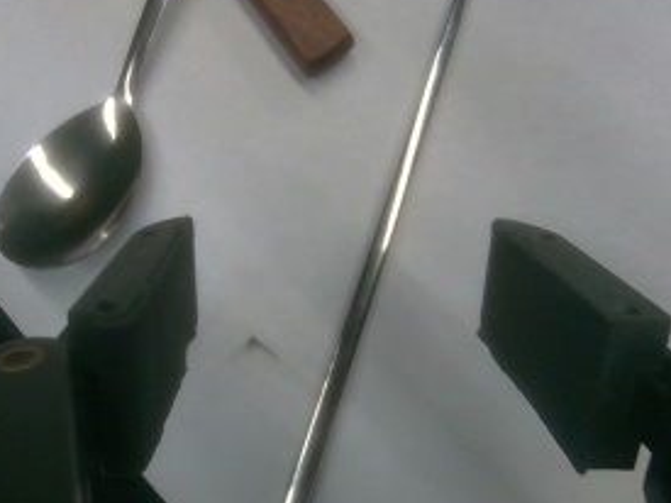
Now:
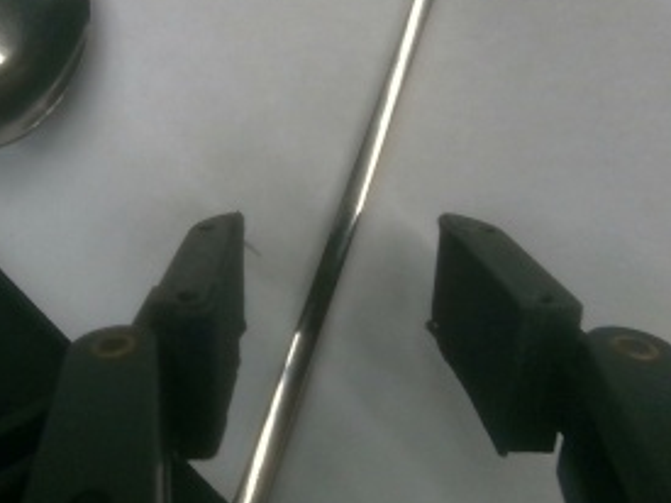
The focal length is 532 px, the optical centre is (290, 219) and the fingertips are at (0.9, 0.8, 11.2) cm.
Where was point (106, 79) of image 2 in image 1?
[152, 210]
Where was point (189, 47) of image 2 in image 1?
[221, 183]
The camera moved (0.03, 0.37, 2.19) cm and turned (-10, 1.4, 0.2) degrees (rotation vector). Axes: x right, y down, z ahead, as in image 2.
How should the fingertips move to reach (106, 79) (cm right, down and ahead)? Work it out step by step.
In image 1: (152, 210)
Lens distortion: small
Corrected for the turn = (152, 210) rotated by (10, -1.4, -0.2) degrees = (135, 116)
Shift in y = 116 - 79 = 37 px
Pixels from centre = 116 - 219 = -103 px
Depth = (focal length × move down - pixels from centre × move ahead) / shift = (532 × 0.37 - (-103) × 2.19) / 37 = (196.84 - (-225.57)) / 37 = 422.41 / 37 = 11.4 cm
Right of the camera = (x - centre x) × depth / focal length = (106 - 290) × 11.4 / 532 = -3.9 cm
Down from the camera = (y - centre y) × depth / focal length = (79 - 219) × 11.4 / 532 = -3.0 cm
Offset = (right, down, depth) - fingertips = (-3.9, -3.0, 11.4) - (0.9, 0.8, 11.2) = (-4.8, -3.8, 0.2) cm
Would the fingertips close on that exact spot? no
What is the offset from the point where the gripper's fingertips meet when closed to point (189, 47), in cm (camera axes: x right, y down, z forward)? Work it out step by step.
In image 1: (221, 183)
Lens distortion: small
Corrected for the turn = (221, 183) rotated by (10, -1.4, -0.2) degrees = (205, 88)
Shift in y = 88 - 47 = 41 px
Pixels from centre = 88 - 219 = -131 px
Depth = (focal length × move down - pixels from centre × move ahead) / shift = (532 × 0.37 - (-131) × 2.19) / 41 = (196.84 - (-286.89)) / 41 = 483.73 / 41 = 11.8 cm
Right of the camera = (x - centre x) × depth / focal length = (189 - 290) × 11.8 / 532 = -2.2 cm
Down from the camera = (y - centre y) × depth / focal length = (47 - 219) × 11.8 / 532 = -3.8 cm
Offset = (right, down, depth) - fingertips = (-2.2, -3.8, 11.8) - (0.9, 0.8, 11.2) = (-3.1, -4.6, 0.6) cm
Would the fingertips close on that exact spot? no
